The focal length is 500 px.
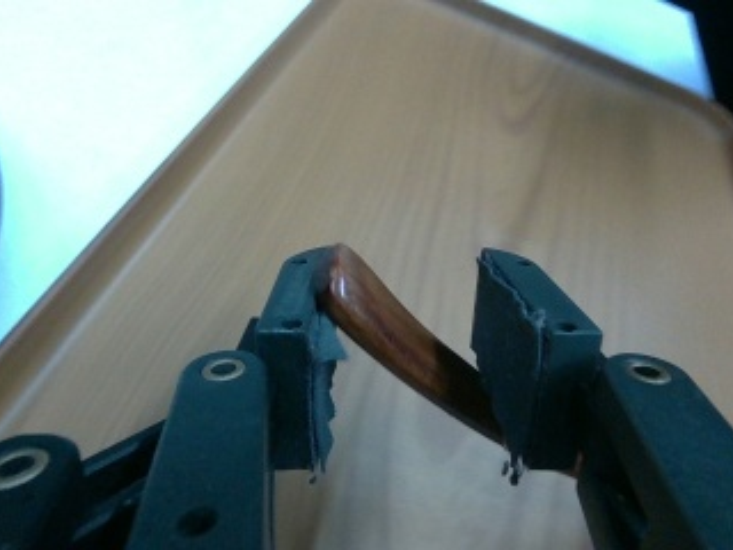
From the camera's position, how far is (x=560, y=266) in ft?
0.684

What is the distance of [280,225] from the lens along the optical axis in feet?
0.601

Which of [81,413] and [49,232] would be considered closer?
[81,413]

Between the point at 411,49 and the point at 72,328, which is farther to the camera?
the point at 411,49

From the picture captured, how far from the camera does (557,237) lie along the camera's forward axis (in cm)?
22.0

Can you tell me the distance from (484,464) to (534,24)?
29.0cm

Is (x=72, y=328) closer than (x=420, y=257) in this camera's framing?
Yes

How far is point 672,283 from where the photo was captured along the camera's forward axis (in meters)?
0.221

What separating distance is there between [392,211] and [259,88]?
0.278ft

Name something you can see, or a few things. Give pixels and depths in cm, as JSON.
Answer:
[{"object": "handle", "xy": [402, 344], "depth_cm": 9.4}]

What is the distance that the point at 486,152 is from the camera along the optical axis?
0.243 meters

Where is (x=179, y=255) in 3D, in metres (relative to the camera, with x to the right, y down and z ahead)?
(-0.062, -0.006, 0.164)

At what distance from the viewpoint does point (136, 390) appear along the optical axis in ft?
0.444

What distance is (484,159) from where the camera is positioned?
239 millimetres

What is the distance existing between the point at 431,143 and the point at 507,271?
156 millimetres

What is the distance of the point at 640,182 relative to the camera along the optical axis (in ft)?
0.859

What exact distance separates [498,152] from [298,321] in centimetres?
19.6

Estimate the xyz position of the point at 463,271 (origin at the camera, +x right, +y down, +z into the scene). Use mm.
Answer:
(38, -1, 193)
